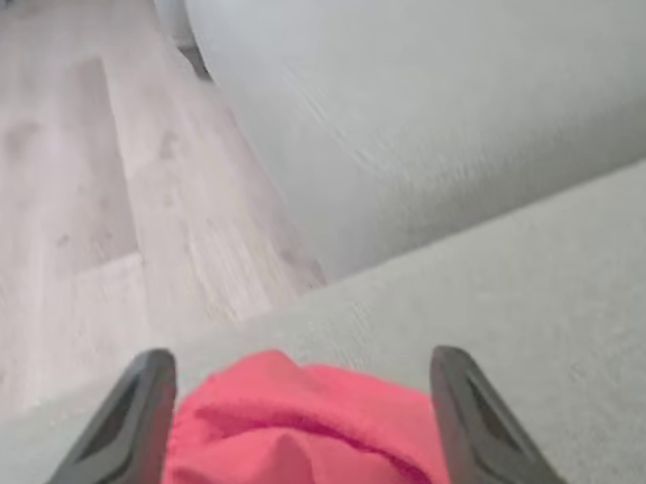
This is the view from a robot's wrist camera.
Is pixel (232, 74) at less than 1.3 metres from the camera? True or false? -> true
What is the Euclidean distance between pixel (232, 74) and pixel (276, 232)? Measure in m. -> 0.262 metres
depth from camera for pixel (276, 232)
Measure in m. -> 1.109 metres
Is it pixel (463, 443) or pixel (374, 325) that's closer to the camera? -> pixel (463, 443)
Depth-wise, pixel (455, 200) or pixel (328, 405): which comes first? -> pixel (328, 405)
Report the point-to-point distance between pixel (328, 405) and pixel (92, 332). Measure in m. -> 0.950 metres
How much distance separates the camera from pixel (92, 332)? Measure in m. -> 1.022 metres
